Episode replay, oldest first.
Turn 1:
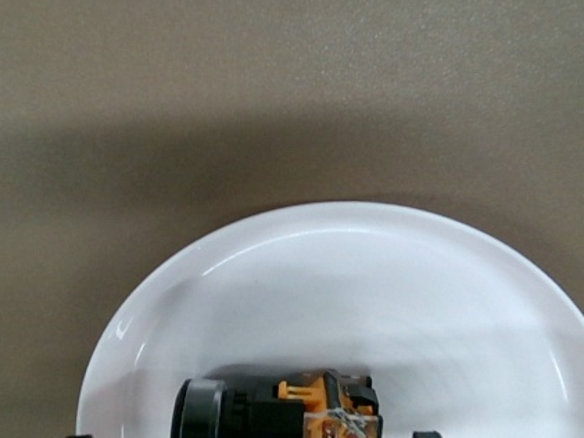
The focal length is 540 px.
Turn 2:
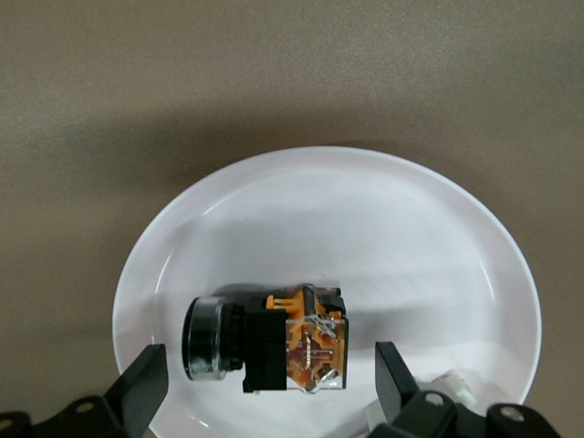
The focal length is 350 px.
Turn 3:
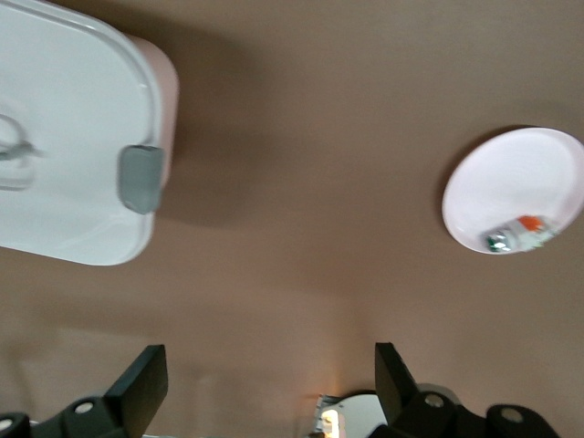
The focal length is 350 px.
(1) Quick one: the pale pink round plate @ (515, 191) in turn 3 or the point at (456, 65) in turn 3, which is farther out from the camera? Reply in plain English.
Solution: Between the point at (456, 65) in turn 3 and the pale pink round plate @ (515, 191) in turn 3, the object deeper in the scene is the pale pink round plate @ (515, 191) in turn 3.
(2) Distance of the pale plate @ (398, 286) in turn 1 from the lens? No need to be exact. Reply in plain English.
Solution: Relative to the camera, the pale plate @ (398, 286) in turn 1 sits at a depth of 181 millimetres.
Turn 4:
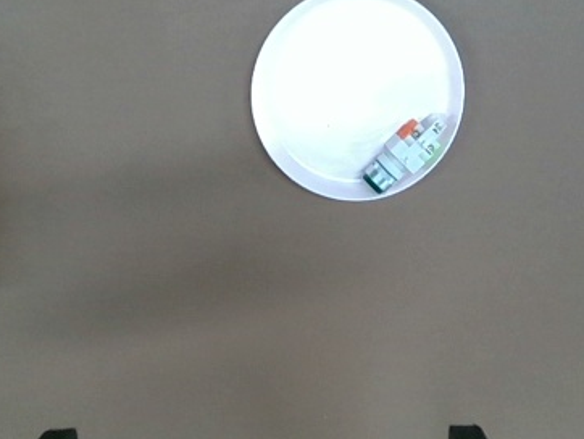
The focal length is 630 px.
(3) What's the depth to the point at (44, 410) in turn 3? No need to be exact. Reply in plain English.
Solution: In camera coordinates, the point at (44, 410) in turn 3 has a depth of 777 millimetres.
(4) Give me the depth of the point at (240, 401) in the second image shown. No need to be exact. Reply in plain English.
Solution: The distance from the camera to the point at (240, 401) in the second image shown comes out to 184 millimetres.
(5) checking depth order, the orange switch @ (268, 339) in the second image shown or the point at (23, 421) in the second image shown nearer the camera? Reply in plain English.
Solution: Looking at the orange switch @ (268, 339) in the second image shown and the point at (23, 421) in the second image shown, what sits nearer the lens is the point at (23, 421) in the second image shown.
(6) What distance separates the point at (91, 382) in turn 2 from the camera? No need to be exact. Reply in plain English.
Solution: From where the picture was taken, the point at (91, 382) in turn 2 is about 188 millimetres away.
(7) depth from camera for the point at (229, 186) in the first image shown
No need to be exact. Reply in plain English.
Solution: Measured from the camera, the point at (229, 186) in the first image shown is 180 millimetres away.
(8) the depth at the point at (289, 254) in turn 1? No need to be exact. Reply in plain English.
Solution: From where the picture was taken, the point at (289, 254) in turn 1 is about 180 millimetres away.
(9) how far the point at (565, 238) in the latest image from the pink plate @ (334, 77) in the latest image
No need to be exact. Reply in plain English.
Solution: The 3D distance between the point at (565, 238) in the latest image and the pink plate @ (334, 77) in the latest image comes to 266 millimetres.
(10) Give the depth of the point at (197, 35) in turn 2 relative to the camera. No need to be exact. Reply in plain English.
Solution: Seen from the camera, the point at (197, 35) in turn 2 lies at a depth of 135 millimetres.
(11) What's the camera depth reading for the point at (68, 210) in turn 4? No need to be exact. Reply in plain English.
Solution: Judging by eye, the point at (68, 210) in turn 4 is 589 millimetres from the camera.
